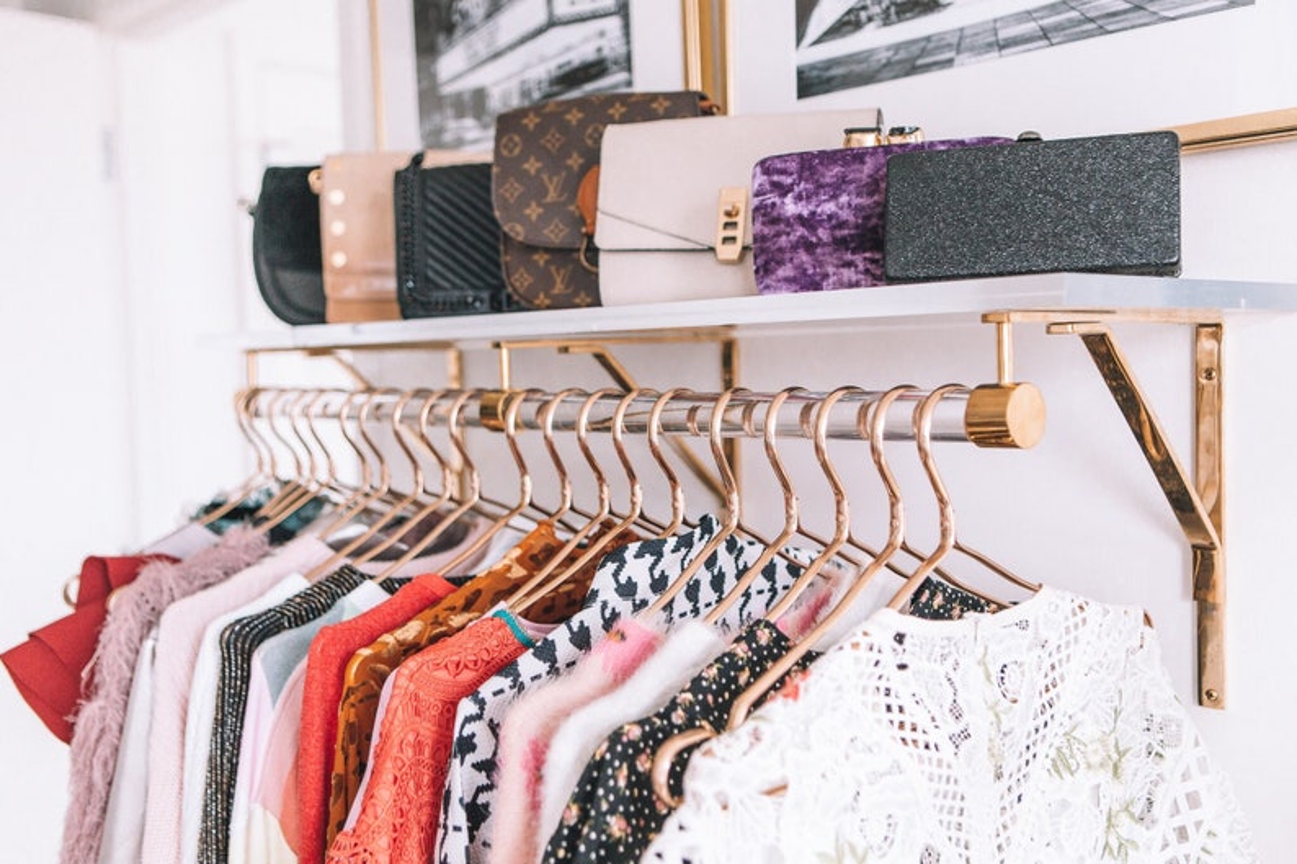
Q: the black handbag @ (1034, 208) vs the pink garment @ (278, 779), which is further away
Answer in a sentence.
A: Comparing the pink garment @ (278, 779) and the black handbag @ (1034, 208), the more distant object is the pink garment.
Q: the louis vuitton monogram bag vs the black garment @ (946, 601), which is further away
Answer in a sentence.
A: Comparing the black garment @ (946, 601) and the louis vuitton monogram bag, the more distant object is the louis vuitton monogram bag.
Q: the red garment @ (330, 698) vs the point at (492, 49), which is further away
Answer in a sentence.
A: Comparing the point at (492, 49) and the red garment @ (330, 698), the more distant object is the point at (492, 49).
Q: the point at (556, 262) vs the point at (592, 48), which is further away
Answer in a sentence.
A: Comparing the point at (592, 48) and the point at (556, 262), the more distant object is the point at (592, 48).
